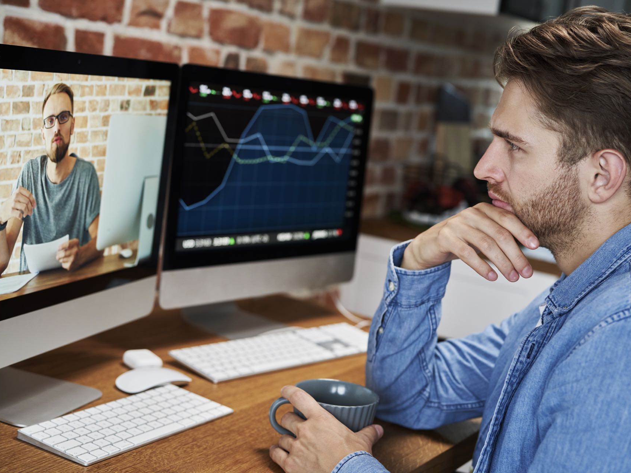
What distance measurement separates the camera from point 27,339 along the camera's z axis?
0.99m

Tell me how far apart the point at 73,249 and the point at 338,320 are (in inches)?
29.0

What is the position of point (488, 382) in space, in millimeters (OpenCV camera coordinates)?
(302, 255, 1211)

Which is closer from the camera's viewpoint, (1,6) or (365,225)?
(1,6)

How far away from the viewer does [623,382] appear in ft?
2.34

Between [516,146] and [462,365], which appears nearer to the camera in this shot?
[516,146]

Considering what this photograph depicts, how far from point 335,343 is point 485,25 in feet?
5.36

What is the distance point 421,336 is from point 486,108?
2051mm

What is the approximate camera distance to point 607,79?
2.94 ft

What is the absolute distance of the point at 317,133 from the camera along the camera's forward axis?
1.50 metres

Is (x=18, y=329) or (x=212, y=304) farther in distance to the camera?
(x=212, y=304)

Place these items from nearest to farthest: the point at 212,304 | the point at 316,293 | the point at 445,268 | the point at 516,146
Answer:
1. the point at 516,146
2. the point at 445,268
3. the point at 212,304
4. the point at 316,293

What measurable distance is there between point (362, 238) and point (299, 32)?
669mm

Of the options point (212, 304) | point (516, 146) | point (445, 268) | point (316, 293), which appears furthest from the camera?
point (316, 293)

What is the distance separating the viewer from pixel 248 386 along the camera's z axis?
1196mm

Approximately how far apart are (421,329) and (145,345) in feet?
1.74

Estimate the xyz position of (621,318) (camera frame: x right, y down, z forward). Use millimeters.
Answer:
(329, 88, 746)

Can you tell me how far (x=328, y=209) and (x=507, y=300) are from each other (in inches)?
27.9

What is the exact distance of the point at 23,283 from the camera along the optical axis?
3.18 ft

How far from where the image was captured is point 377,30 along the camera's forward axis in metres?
2.25

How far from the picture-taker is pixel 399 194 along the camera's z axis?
2.59 meters

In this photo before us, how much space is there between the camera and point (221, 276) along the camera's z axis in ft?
4.57

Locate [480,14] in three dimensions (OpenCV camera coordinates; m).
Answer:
(0.47, -0.63, 1.98)
